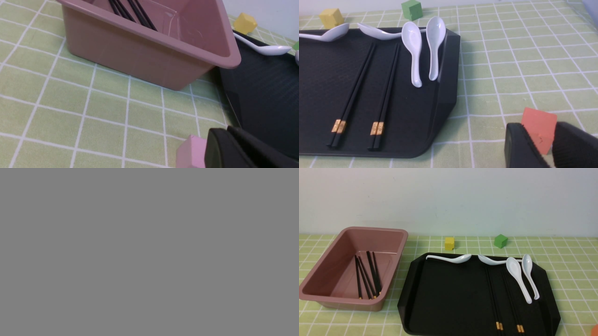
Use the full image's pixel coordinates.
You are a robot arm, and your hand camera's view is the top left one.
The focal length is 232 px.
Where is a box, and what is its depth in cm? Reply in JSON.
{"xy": [136, 53], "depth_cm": 27.2}
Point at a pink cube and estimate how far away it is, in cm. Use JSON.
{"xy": [192, 156], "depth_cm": 22.0}
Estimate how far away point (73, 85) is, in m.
0.268
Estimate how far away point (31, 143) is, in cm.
20.9
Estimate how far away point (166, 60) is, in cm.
27.2
